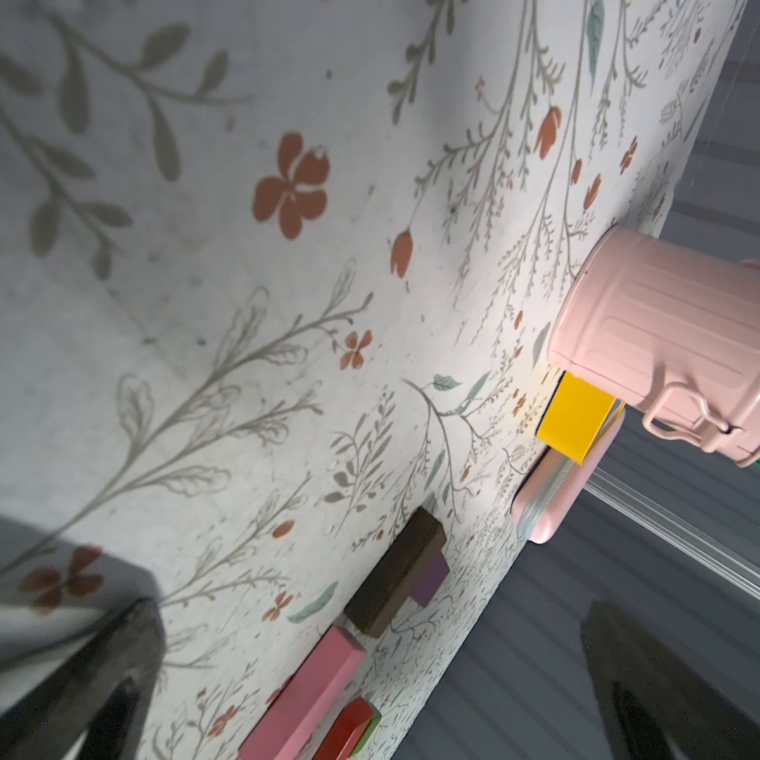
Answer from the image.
Tool tip moves 98 mm along its heading. Still short of the brown block at x=384, y=592 afterwards?
Answer:
no
Need the left-right offset of the brown block at x=384, y=592 wrt the fingertips. (in millimetres)
Answer:
The sideways correction needed to align the end effector with the brown block at x=384, y=592 is 4 mm to the right.
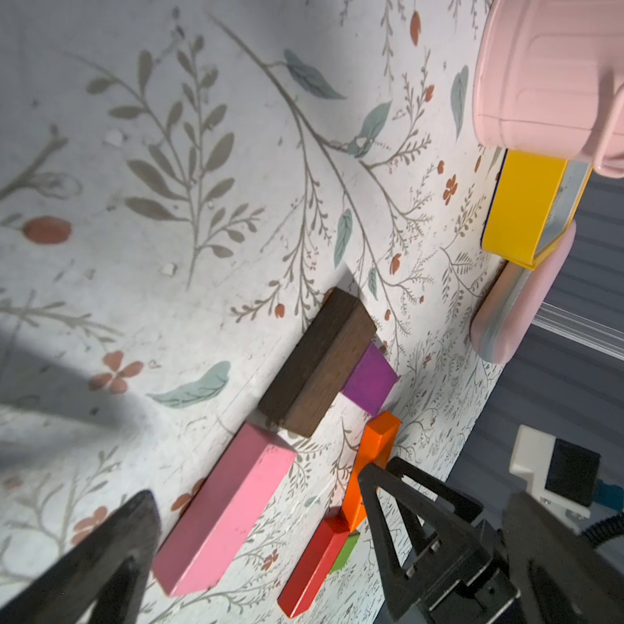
Tool tip moves 60 mm along its heading. Still short of the orange bar at x=382, y=427 afterwards?
Answer:
yes
Need the left-right offset of the orange bar at x=382, y=427 wrt the fingertips. (in millimetres)
Answer:
The sideways correction needed to align the end effector with the orange bar at x=382, y=427 is 35 mm to the right.
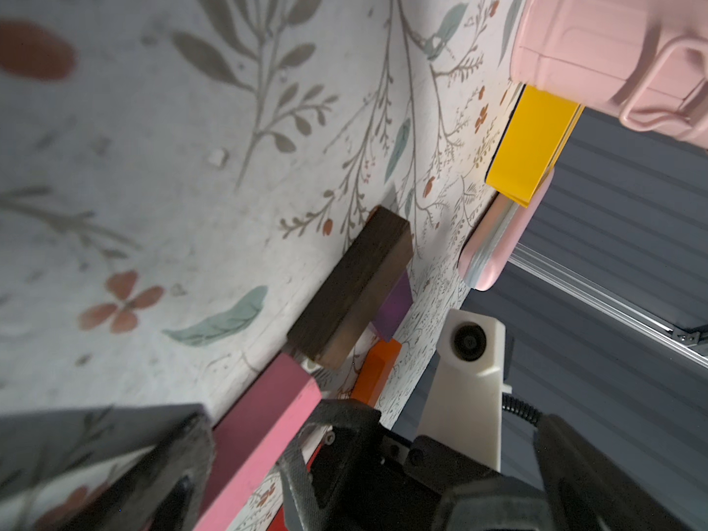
Tool tip moves 40 mm along its heading. Still short of the brown block at x=325, y=331 afterwards?
Answer:
no
Need the left-right offset of the pale pink case at x=685, y=41 wrt the fingertips. (in millimetres)
Answer:
The sideways correction needed to align the end effector with the pale pink case at x=685, y=41 is 128 mm to the right.
